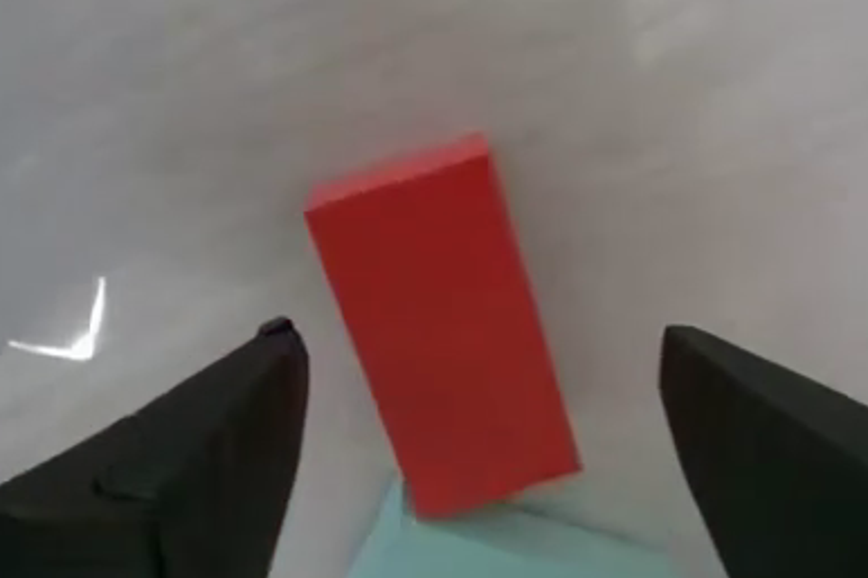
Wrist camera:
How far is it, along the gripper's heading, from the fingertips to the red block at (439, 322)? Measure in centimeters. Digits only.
0.7
